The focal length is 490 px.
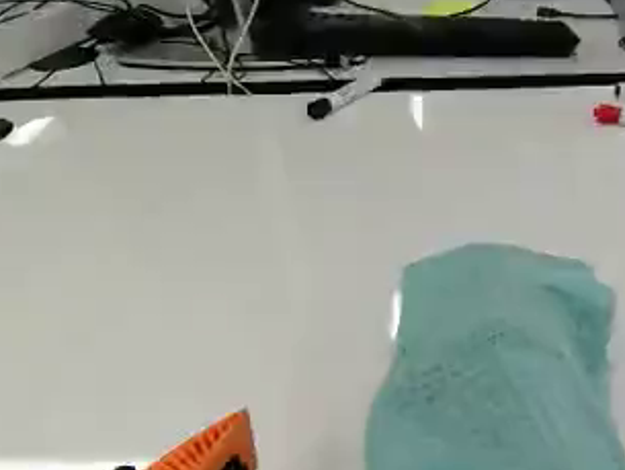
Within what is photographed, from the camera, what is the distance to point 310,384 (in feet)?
0.970

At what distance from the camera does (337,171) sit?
499mm

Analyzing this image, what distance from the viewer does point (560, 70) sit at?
2.046ft

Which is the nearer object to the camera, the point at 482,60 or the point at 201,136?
the point at 201,136

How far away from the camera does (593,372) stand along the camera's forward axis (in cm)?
22.8

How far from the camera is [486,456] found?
0.182 meters

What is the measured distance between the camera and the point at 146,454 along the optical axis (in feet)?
0.916

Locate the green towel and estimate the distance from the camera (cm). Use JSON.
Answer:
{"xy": [494, 440], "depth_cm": 18.6}

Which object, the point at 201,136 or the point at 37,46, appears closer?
the point at 201,136

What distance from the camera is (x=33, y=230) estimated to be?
48.8 cm

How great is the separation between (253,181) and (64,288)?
179 mm

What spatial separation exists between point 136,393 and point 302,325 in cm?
10.5

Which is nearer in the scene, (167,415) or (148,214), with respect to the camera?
(167,415)

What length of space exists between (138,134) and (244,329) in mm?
353

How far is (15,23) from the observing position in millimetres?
677

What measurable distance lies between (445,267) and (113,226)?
0.974ft

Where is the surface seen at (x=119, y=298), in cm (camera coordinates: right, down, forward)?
(-13.4, 4.9, 39.3)

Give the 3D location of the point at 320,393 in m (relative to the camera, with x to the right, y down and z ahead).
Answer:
(0.003, 0.094, 0.289)
